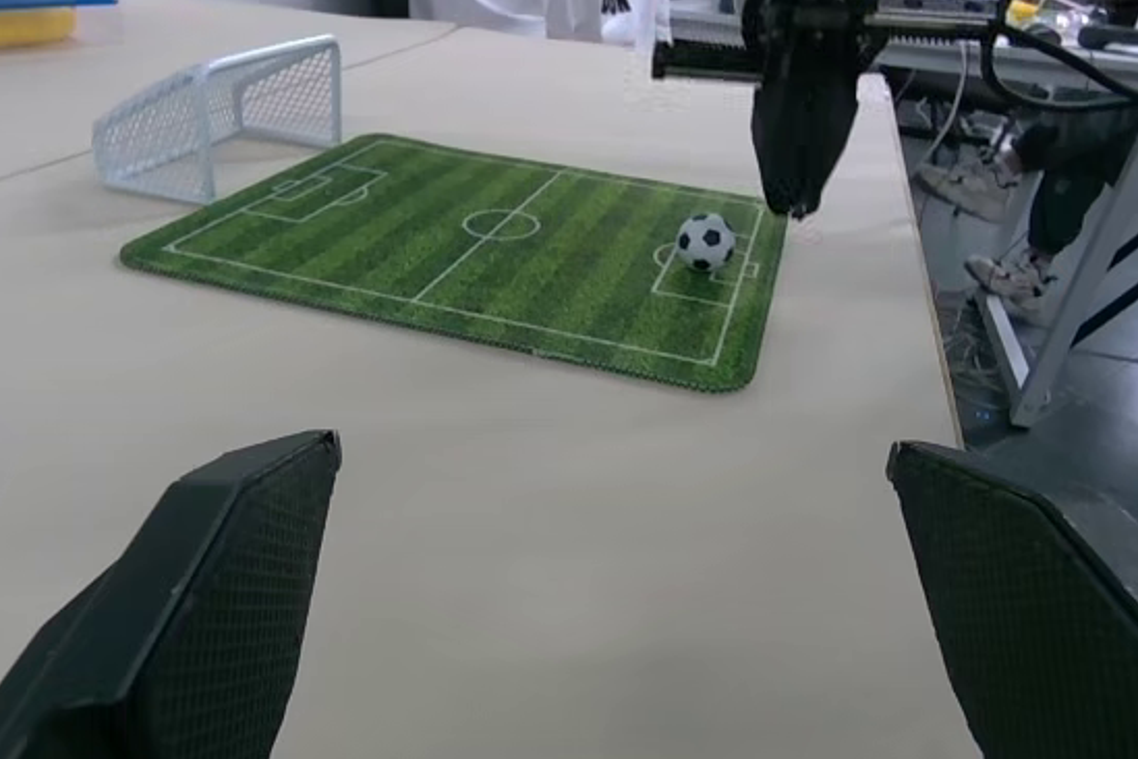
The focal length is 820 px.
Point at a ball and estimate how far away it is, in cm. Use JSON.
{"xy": [707, 243], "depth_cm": 30.5}
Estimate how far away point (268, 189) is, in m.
0.355
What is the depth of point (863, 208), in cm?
40.1
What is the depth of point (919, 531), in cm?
9.7
